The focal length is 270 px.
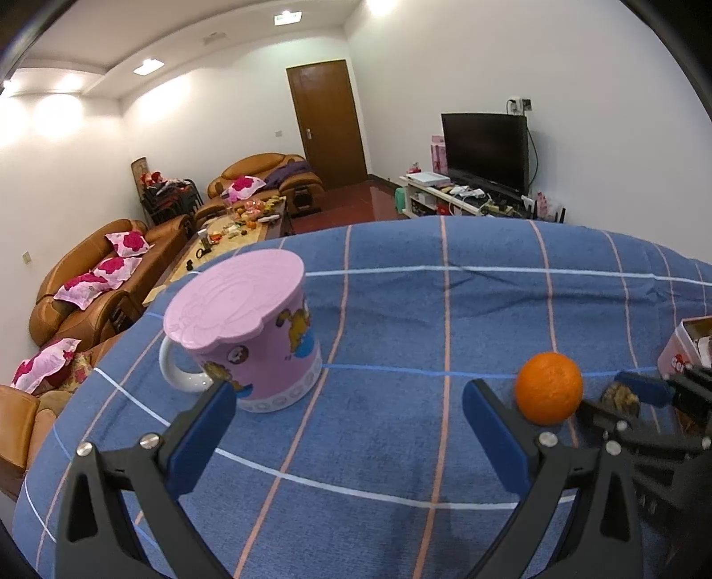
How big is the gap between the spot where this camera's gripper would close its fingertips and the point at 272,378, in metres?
0.06

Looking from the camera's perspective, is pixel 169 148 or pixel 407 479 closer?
pixel 407 479

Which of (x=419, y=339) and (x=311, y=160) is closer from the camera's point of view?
(x=419, y=339)

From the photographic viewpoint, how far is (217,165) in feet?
10.85

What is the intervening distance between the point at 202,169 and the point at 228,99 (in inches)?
45.05

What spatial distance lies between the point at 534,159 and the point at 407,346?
1.57 m

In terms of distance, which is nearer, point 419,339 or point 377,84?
point 419,339

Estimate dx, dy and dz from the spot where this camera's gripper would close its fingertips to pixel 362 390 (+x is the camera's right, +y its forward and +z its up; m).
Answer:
(0.010, 0.051, -0.025)

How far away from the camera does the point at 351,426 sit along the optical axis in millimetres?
160

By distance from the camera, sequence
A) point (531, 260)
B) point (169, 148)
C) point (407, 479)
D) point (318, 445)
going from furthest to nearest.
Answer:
point (169, 148) > point (531, 260) > point (318, 445) > point (407, 479)

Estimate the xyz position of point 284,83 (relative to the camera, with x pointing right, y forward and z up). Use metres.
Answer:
(-0.931, 2.914, 3.202)

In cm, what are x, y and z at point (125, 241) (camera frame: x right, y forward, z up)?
(-227.3, 203.7, 64.7)

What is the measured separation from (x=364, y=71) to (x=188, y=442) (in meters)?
4.20

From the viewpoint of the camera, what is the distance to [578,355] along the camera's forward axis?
0.15 meters

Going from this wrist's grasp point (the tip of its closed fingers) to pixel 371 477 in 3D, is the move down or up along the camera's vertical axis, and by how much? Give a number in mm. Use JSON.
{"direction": "down", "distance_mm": 61}

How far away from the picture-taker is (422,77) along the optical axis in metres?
1.73

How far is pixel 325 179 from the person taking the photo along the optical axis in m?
3.92

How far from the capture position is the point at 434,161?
1.95 meters

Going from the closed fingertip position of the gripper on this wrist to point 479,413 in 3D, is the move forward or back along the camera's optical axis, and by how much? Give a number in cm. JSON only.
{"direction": "back", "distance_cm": 4.2}

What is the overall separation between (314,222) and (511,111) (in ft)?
7.30

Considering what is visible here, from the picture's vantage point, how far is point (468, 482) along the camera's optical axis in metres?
0.11

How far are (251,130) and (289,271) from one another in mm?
4149

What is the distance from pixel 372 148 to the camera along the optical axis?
11.863 feet

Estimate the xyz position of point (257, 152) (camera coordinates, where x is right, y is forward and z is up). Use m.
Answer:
(-1.330, 3.385, 2.231)

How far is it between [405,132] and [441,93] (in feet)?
2.91

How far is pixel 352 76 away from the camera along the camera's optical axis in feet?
10.06

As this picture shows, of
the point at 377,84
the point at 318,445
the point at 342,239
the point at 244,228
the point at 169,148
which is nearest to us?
the point at 318,445
